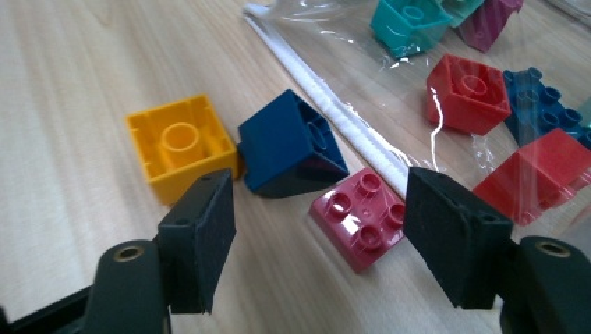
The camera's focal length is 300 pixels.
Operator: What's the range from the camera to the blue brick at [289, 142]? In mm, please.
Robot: About 113 mm from the camera.
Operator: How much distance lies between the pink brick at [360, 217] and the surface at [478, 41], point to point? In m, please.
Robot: I get 0.160 m.
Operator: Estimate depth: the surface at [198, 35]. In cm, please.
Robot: 17.7 cm from the camera.
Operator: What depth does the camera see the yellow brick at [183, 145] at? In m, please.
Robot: Estimated at 0.117 m.
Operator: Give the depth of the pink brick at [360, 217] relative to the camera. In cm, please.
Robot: Roughly 11.6 cm from the viewpoint.
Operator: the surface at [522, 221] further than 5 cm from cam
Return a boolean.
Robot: True
